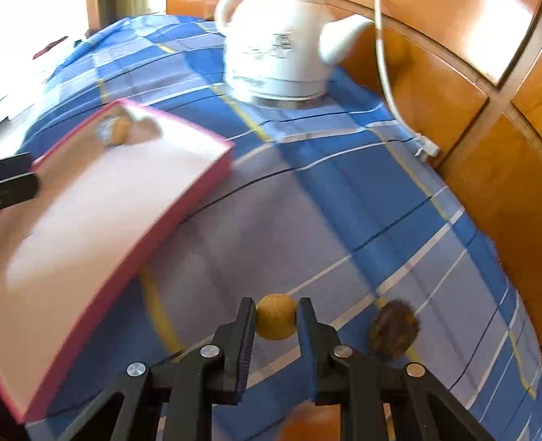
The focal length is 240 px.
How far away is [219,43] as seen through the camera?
1.440 ft

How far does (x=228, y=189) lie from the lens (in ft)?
0.67

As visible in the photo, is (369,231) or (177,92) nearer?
(369,231)

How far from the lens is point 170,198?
19.7 centimetres

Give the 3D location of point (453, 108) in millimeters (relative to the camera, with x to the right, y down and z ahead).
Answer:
(254, -165, 243)

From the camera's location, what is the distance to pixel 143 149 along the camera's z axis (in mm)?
225

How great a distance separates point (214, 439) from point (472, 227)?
14.57 inches

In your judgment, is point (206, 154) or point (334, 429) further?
point (206, 154)

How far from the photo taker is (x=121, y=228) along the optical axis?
17.5cm

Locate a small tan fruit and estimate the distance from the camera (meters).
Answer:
[275, 317], 0.110 meters

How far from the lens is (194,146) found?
0.730ft

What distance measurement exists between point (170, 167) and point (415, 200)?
0.880 ft

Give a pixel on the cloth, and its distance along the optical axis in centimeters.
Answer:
(340, 201), 22.2 centimeters

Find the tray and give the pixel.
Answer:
(202, 169)

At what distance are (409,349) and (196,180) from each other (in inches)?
8.79

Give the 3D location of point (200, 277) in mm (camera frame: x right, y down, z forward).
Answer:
(-47, 37, 156)

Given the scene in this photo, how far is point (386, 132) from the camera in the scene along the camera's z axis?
0.31 metres

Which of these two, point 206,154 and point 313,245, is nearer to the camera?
point 313,245

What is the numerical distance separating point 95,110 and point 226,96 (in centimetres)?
19.3

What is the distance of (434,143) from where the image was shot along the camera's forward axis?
276mm
